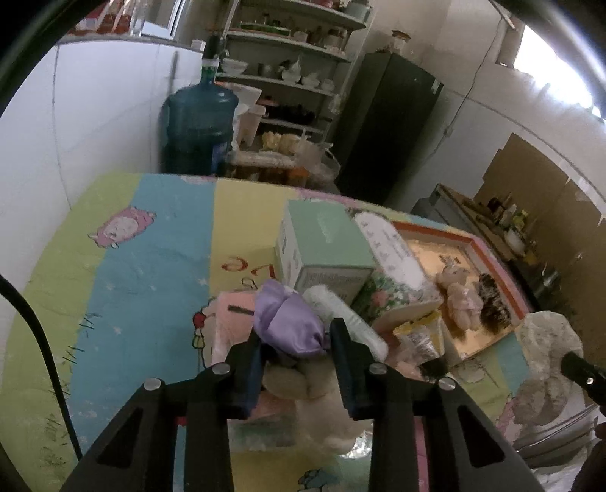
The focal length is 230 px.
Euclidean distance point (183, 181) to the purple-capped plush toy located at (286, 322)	31.0 centimetres
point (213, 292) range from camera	20.3 centimetres
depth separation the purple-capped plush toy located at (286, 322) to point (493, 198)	103.6 centimetres
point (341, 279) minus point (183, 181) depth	-12.1 centimetres
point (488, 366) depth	22.4 centimetres
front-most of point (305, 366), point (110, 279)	point (305, 366)
